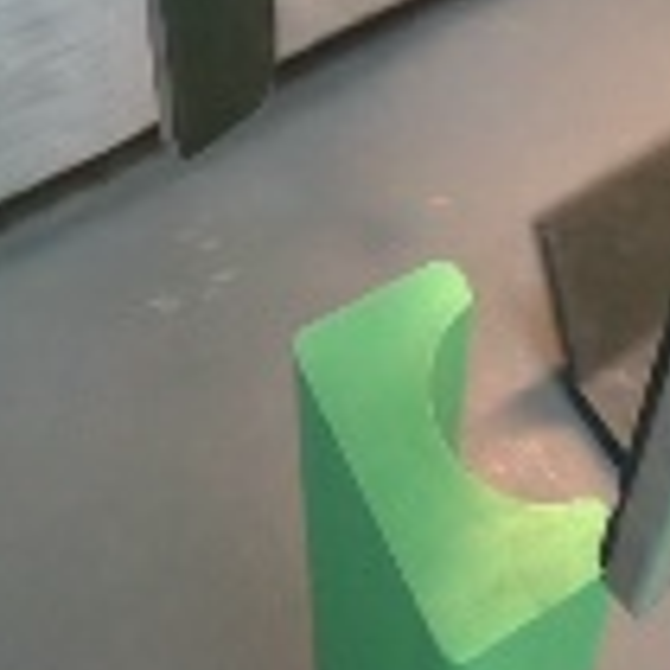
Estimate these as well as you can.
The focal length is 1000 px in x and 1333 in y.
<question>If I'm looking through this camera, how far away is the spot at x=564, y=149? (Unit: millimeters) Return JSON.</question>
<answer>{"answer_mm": 367}</answer>
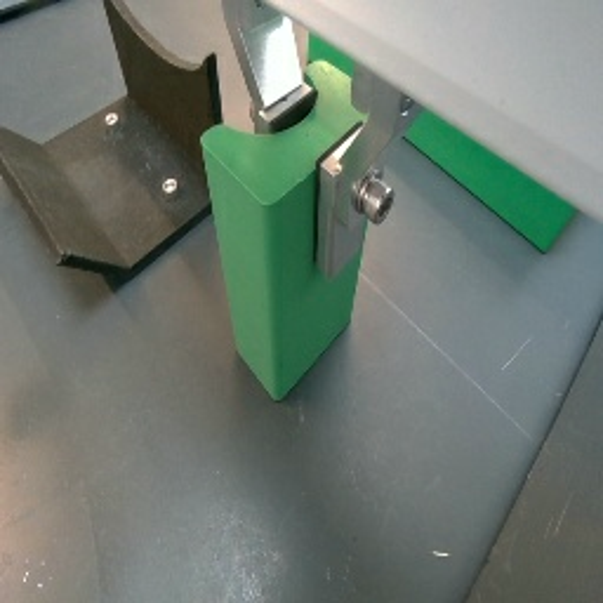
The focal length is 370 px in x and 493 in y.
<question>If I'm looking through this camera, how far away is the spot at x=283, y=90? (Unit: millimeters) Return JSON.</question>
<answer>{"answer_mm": 132}</answer>
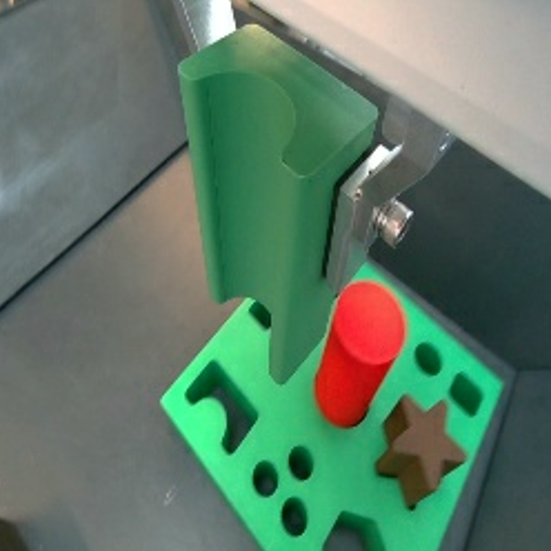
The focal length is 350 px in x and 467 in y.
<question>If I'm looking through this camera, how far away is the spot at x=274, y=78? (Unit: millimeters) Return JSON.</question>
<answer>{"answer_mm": 118}</answer>
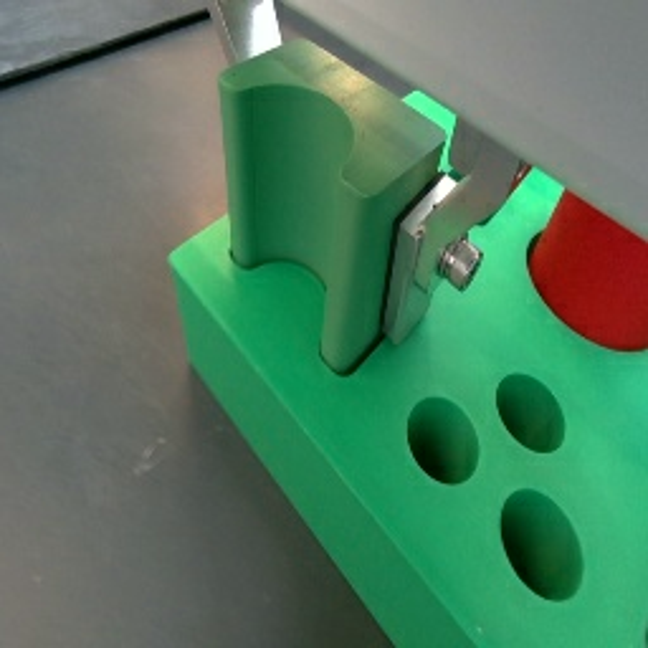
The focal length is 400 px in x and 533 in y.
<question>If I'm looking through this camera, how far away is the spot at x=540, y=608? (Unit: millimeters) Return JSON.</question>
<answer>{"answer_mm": 96}</answer>
